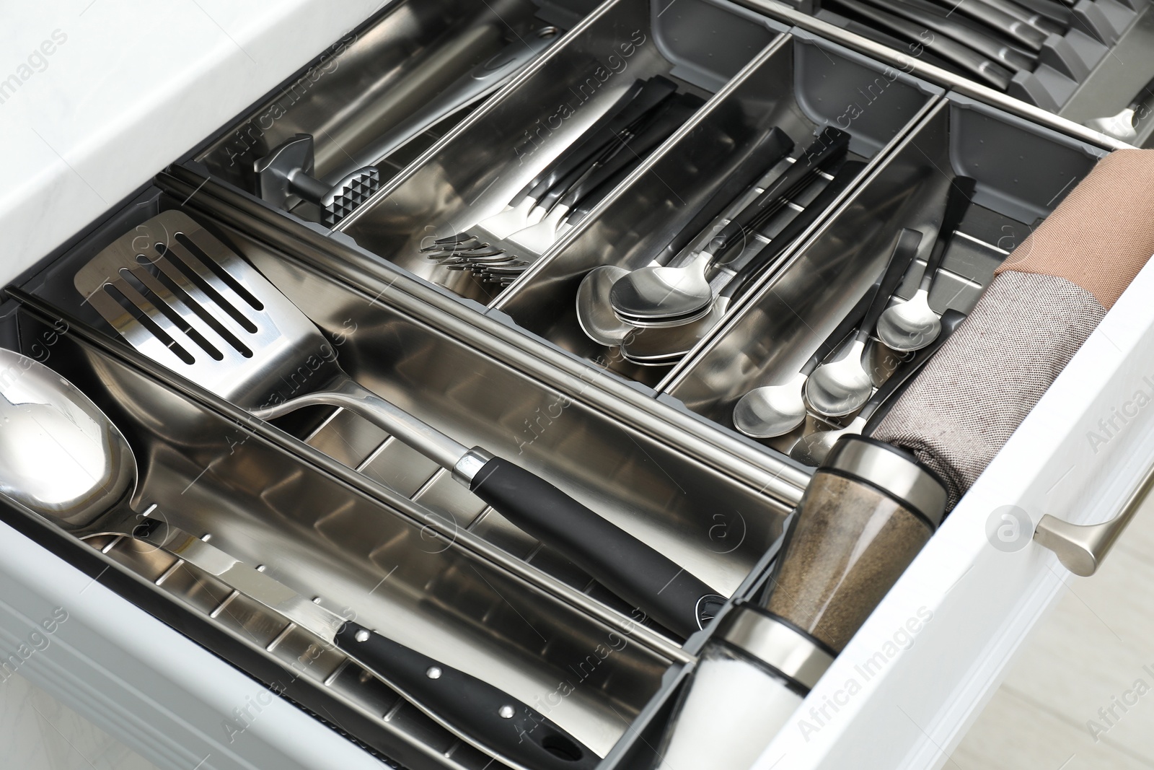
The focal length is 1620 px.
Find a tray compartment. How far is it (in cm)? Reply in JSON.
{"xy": [487, 421], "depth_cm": 79.3}
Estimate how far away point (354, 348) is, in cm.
81.1
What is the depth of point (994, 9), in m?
0.893
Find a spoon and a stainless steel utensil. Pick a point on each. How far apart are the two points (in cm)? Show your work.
Spoon: at (692, 276), depth ≈ 83.0 cm
Stainless steel utensil: at (301, 369), depth ≈ 79.7 cm
Offset across the image ≈ 20.1 cm
Depth offset = 83.0 - 79.7 = 3.3 cm
Straight-line distance = √(offset across the image² + depth offset²) = √(20.1² + 3.3²) = 20.4 cm
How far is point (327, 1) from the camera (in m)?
0.754
